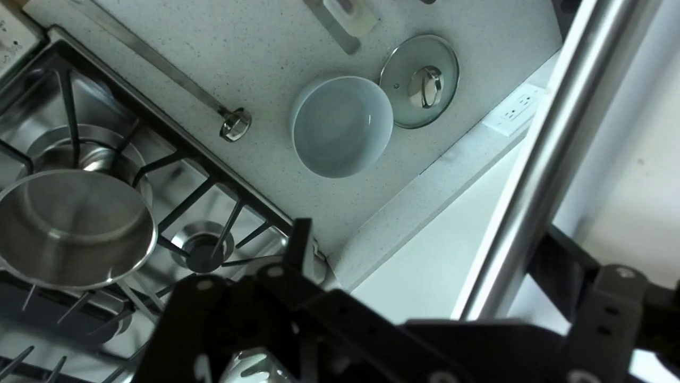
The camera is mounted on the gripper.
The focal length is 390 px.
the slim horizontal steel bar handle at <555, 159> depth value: 12.5 centimeters
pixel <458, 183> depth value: 76.2 centimeters
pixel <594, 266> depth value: 12.4 centimeters
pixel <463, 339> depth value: 9.1 centimeters
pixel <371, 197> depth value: 80.7 centimeters
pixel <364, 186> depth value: 78.7 centimeters
